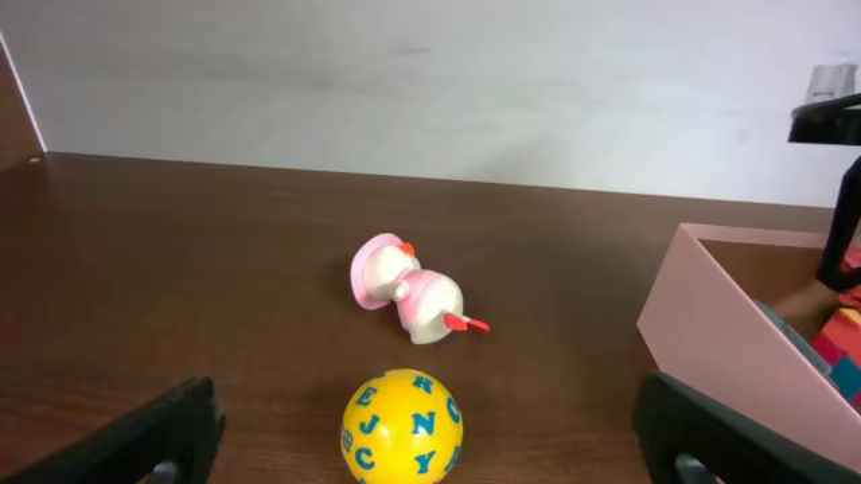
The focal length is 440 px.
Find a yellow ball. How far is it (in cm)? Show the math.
Position in the image: (401, 425)
Opposite edges: (342, 426), (462, 426)
Apparent size = 462 - 342 = 120 px
Real size: about 6.4 cm
Distance = focal length * real size / apparent size = 440 * 6.4 / 120 = 23.5 cm
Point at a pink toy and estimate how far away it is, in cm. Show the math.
Position in the image: (390, 277)
Opposite edges: (358, 252), (451, 330)
Apparent size = sqrt((451 - 358)^2 + (330 - 252)^2) = 121 px
Real size: about 9.9 cm
Distance = focal length * real size / apparent size = 440 * 9.9 / 121 = 36.0 cm
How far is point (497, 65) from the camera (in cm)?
55.0
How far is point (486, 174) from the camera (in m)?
0.624
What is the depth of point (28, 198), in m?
0.502
